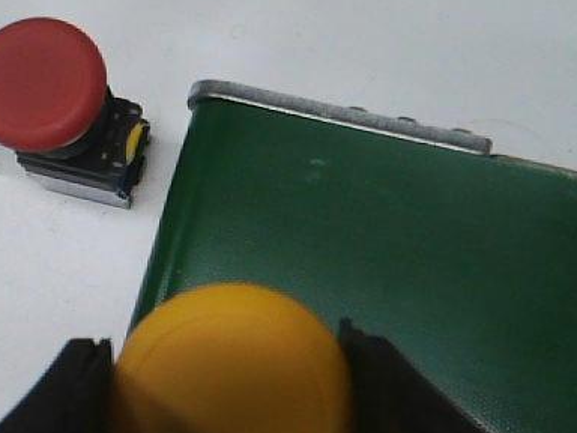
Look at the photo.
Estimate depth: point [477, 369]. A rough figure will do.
about 18 cm
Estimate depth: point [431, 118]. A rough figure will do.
about 27 cm
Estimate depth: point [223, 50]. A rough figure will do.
about 28 cm
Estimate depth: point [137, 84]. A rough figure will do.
about 27 cm
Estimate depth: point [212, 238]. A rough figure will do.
about 19 cm
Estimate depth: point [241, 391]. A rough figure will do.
about 11 cm
